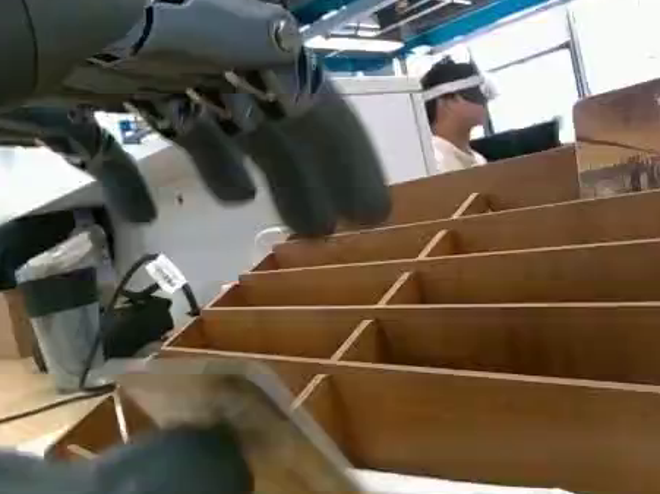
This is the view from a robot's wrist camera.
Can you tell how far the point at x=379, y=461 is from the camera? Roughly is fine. approx. 7 inches
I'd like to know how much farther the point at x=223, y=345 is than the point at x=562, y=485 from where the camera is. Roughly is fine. approx. 4 inches
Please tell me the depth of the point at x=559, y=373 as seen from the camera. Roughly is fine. approx. 7 inches
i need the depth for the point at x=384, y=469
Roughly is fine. approx. 7 inches
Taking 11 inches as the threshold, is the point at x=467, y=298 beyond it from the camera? no
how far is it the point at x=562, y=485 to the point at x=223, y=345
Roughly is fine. approx. 5 inches
